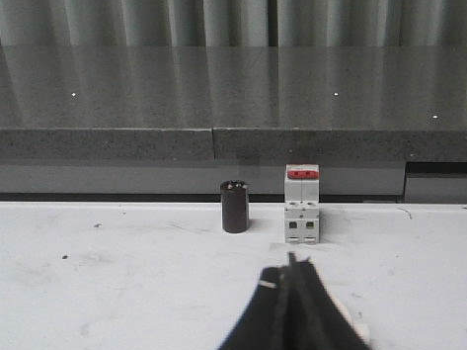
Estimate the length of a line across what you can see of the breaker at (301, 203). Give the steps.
Physical size ≈ 3.5 cm
Edge pixels: (284, 203), (319, 203)
Apparent size = 319 - 284 = 35 px
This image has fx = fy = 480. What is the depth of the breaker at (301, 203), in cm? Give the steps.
Depth = focal length · physical size / apparent size = 480 · 3.5 / 35 = 48.0 cm
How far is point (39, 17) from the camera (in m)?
1.210
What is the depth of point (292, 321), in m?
0.087
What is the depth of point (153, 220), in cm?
55.9
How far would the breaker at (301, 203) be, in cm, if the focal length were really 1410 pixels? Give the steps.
Depth = focal length · physical size / apparent size = 1410 · 3.5 / 35 = 141.0 cm
